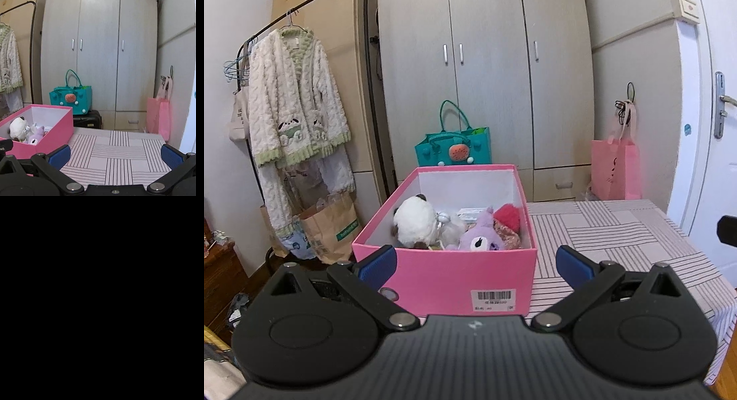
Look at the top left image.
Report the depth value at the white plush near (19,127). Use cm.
Approximately 42.1 centimetres.
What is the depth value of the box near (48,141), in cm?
Close to 34.8 centimetres.
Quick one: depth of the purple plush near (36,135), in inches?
About 15.2 inches from the camera.
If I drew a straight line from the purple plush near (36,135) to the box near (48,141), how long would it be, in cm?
About 6.7 centimetres, straight-line.
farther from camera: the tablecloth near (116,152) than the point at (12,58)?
No
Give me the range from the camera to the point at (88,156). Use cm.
The point at (88,156) sits about 42.4 centimetres away.
